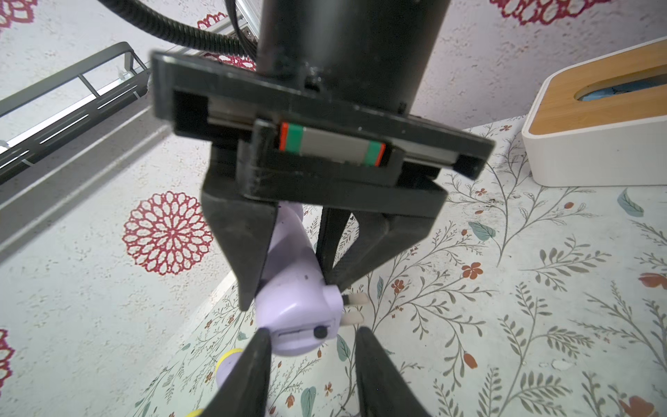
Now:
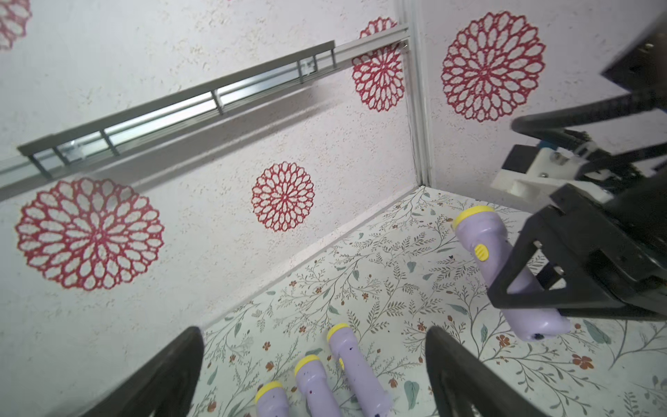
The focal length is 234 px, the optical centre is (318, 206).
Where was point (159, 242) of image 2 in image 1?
[7, 351]
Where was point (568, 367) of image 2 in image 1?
[459, 284]
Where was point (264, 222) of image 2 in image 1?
[156, 270]
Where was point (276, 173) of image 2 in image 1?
[149, 210]
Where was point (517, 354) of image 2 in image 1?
[411, 295]
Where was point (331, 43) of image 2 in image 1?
[120, 45]
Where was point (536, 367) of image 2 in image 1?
[429, 301]
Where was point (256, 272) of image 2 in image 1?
[169, 330]
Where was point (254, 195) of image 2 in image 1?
[129, 244]
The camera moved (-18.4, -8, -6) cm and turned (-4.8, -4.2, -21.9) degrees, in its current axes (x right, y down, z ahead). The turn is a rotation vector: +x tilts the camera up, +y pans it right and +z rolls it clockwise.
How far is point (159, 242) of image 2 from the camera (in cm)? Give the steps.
Match in image 1: (7, 351)
Lens distortion: small, but non-square pixels can throw off triangulation
Depth by eye ≈ 47.9 cm
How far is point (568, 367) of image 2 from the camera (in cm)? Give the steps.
Match in image 1: (459, 284)
Lens distortion: small, but non-square pixels can throw off triangulation
Depth by eye ≈ 28.3 cm
